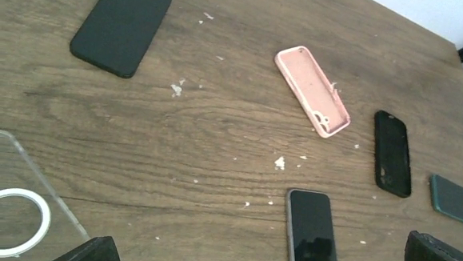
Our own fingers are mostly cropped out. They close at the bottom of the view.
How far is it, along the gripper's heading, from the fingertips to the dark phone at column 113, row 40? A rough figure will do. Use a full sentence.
Only counting the approach direction, the dark phone at column 113, row 40 is forward of the fingertip plane by 0.30 metres.

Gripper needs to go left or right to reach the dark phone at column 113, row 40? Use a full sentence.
Horizontally, the dark phone at column 113, row 40 is offset from the gripper to the left.

